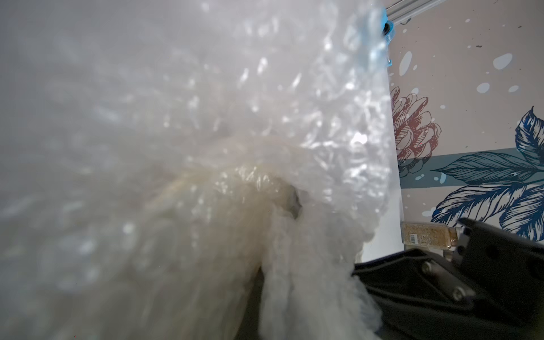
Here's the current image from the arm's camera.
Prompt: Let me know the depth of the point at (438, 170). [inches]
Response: 22.1 in

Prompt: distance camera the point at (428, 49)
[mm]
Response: 589 mm

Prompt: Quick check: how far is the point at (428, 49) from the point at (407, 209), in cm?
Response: 47.4 cm

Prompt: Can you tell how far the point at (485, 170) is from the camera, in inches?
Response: 19.8 in

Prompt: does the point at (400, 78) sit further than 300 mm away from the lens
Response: yes

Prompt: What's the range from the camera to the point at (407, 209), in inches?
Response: 23.8 in

